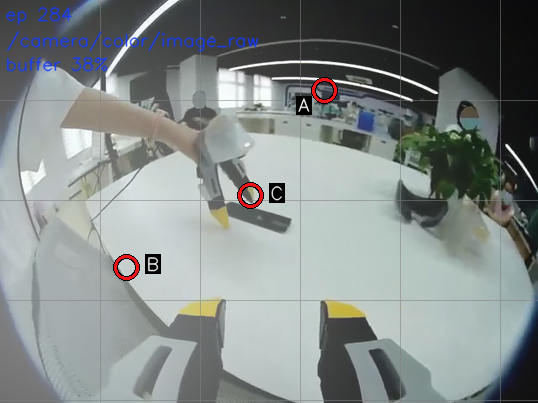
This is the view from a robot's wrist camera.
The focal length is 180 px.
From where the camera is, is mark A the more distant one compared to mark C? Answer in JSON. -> {"value": true}
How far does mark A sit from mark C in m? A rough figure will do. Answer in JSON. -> {"value_m": 4.8}
